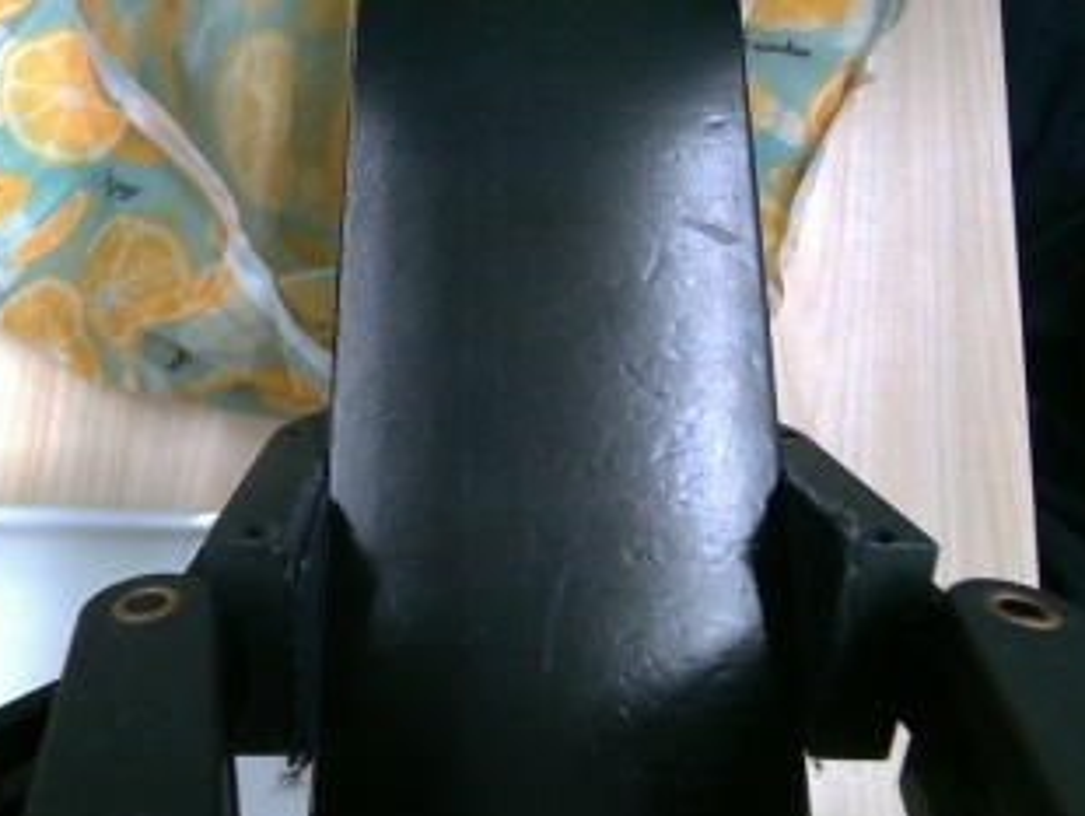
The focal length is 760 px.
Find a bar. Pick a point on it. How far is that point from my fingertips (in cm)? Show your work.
Where the fingertips would meet: pixel (530, 471), depth ~ 11.4 cm
Bar: pixel (547, 436), depth ~ 8.1 cm
Forward = object depth - fingertip depth = 8.1 - 11.4 = -3.3 cm
Right of the fingertips ~ -0.1 cm
Down from the fingertips ~ -0.6 cm
Distance = sqrt(forward**2 + right**2 + down**2) = sqrt((-3.3)**2 + (-0.1)**2 + (-0.6)**2) = 3.4 cm
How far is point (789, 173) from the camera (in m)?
0.250
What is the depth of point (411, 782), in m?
0.072
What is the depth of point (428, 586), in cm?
7.7
